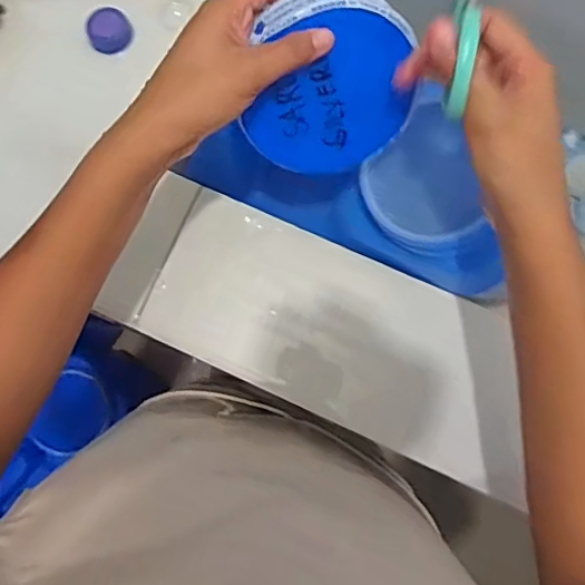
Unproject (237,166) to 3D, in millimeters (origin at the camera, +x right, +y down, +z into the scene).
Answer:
(-47, -111, 522)

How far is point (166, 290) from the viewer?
1.705 ft

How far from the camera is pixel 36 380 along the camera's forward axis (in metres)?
0.38

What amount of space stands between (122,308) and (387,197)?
230mm

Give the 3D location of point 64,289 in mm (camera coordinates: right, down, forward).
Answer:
(-128, -5, 351)

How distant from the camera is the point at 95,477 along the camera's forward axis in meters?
0.34

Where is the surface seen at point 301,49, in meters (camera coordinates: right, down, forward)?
(0.005, -0.138, 0.332)

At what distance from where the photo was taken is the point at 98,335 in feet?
4.47

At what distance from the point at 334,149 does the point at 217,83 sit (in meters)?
0.11

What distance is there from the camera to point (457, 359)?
0.51 meters

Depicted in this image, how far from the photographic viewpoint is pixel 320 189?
0.53 m

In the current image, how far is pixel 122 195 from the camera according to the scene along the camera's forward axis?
33.5 cm

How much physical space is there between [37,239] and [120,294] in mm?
170

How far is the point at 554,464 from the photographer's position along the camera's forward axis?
0.35 meters

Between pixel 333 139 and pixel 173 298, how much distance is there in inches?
8.02

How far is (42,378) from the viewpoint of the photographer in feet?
1.25

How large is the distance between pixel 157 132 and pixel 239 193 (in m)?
0.21
